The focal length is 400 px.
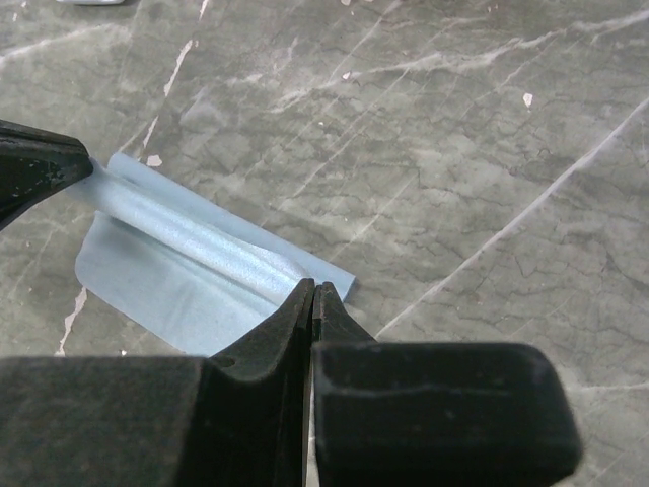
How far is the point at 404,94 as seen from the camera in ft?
0.582

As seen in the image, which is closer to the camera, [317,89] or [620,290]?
[620,290]

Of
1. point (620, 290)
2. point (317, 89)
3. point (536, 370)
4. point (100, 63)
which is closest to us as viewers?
point (536, 370)

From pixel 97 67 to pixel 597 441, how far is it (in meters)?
0.294

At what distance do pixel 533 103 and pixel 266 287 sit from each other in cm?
13.6

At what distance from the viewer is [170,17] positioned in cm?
20.3

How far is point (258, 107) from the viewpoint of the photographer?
19.2cm

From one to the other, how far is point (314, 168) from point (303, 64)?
0.165ft

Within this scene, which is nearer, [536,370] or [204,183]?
[536,370]

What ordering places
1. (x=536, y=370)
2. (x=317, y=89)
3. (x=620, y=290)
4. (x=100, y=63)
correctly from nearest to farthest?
1. (x=536, y=370)
2. (x=620, y=290)
3. (x=317, y=89)
4. (x=100, y=63)

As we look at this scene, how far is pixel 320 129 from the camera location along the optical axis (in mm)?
185

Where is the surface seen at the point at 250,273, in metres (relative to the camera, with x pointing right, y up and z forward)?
(-0.034, -0.014, 0.168)

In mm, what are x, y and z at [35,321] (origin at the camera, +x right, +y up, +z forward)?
(-162, -44, 215)

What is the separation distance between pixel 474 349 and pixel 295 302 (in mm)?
83

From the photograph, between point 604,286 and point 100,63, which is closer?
point 604,286

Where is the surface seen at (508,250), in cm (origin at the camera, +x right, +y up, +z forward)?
(7.4, -0.4, 16.6)

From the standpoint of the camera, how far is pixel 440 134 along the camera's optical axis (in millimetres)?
174

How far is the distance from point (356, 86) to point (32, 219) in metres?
0.189

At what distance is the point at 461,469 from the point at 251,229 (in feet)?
0.530

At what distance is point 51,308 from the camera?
21.4 cm

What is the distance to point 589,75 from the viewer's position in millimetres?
162

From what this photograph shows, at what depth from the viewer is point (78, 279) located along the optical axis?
0.688 feet

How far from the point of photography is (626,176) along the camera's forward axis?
15.8 centimetres
